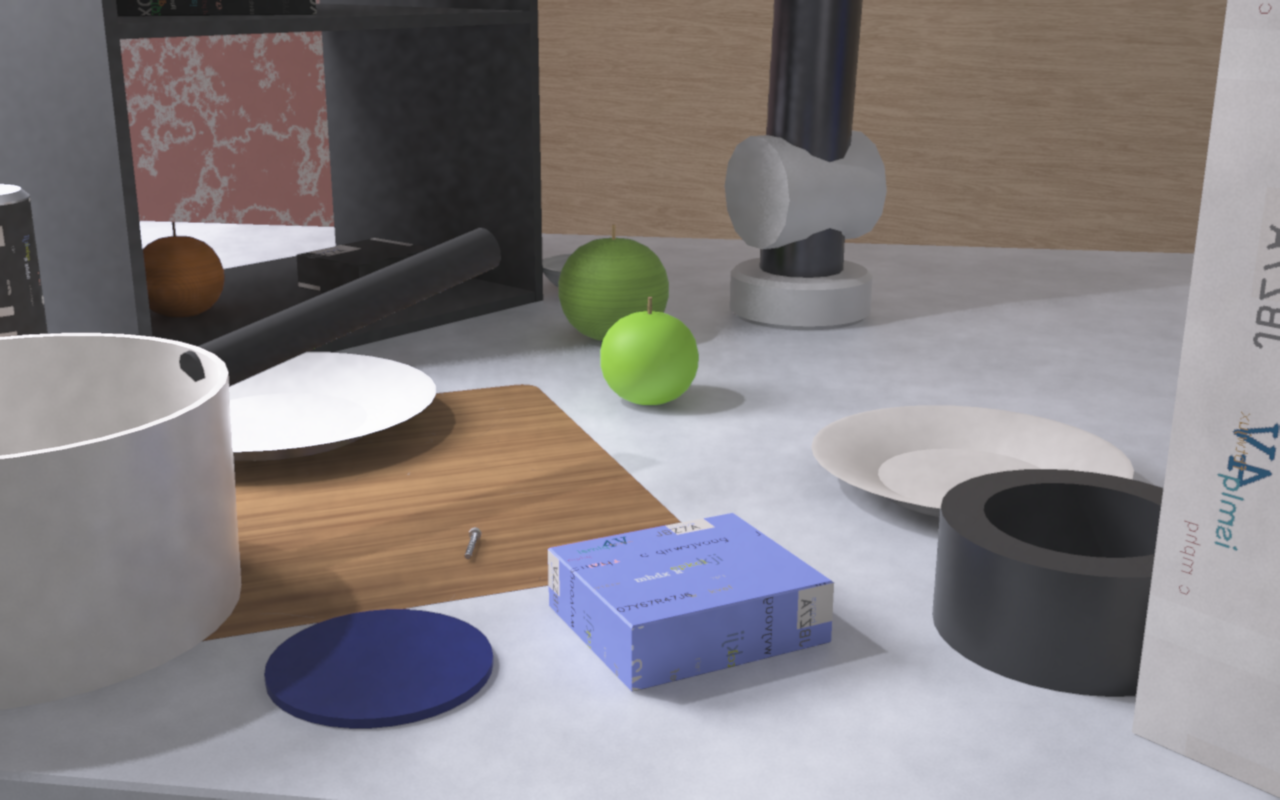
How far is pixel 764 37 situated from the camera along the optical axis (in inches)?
135.58

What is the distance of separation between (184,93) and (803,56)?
284.9 centimetres

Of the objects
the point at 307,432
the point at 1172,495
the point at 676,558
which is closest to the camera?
the point at 1172,495

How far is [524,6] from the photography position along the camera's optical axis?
1.010 m

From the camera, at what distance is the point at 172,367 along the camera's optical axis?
60.3 centimetres

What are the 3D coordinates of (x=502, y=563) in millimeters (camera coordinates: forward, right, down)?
(607, -61, 73)

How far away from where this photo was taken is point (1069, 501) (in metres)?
0.575

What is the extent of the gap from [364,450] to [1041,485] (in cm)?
36.4

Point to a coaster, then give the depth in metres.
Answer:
(378, 668), 0.509 metres

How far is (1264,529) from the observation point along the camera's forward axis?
424 millimetres

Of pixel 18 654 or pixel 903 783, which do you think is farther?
pixel 18 654

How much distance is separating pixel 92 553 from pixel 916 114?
118.15 inches

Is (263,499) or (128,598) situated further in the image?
(263,499)

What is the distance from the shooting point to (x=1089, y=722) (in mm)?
482

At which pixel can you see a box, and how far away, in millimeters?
[688, 599], 513 millimeters

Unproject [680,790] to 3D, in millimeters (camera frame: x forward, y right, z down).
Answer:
(442, 13, 127)

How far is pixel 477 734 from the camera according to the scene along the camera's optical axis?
0.473 metres

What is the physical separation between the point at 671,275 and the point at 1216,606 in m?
0.766

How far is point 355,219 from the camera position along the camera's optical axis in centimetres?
120.2
